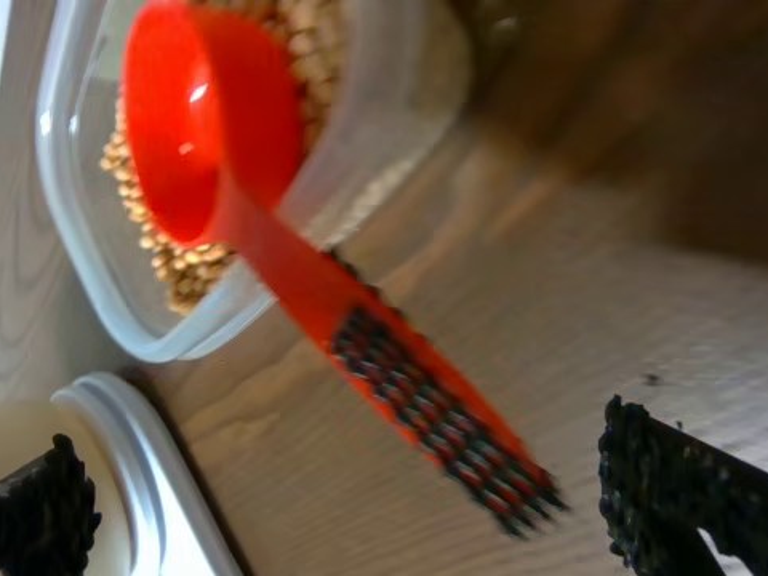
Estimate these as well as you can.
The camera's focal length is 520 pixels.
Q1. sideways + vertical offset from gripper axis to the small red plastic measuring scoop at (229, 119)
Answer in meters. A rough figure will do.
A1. 0.02 meters left, 0.06 meters up

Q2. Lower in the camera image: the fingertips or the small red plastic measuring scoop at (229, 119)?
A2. the fingertips

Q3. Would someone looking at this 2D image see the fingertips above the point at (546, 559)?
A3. yes

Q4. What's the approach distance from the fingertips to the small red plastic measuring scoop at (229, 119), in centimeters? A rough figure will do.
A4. roughly 6 centimeters

